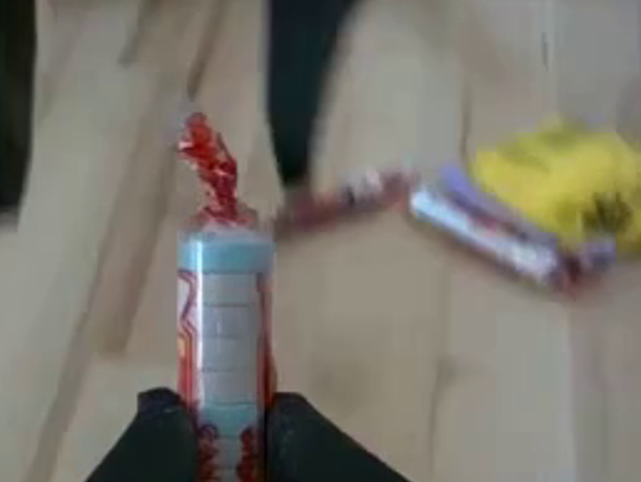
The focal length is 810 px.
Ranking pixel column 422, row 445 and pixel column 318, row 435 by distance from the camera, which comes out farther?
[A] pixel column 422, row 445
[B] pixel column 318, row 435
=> [A]
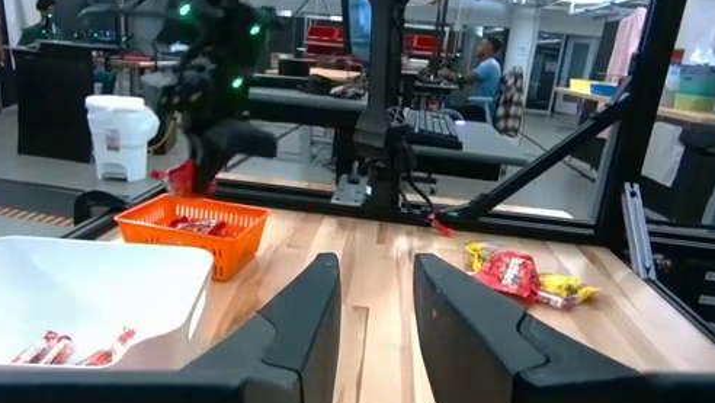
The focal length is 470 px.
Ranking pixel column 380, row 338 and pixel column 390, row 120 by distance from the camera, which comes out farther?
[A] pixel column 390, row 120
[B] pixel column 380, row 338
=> [A]
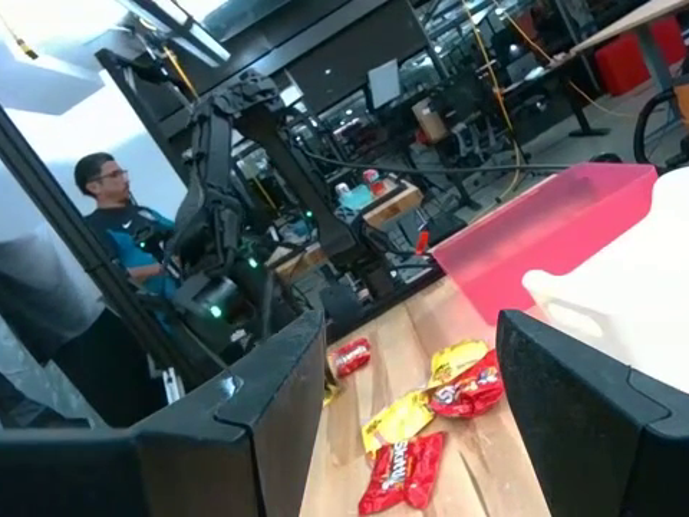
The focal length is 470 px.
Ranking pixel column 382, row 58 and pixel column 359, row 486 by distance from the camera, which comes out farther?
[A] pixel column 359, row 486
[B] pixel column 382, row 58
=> [B]
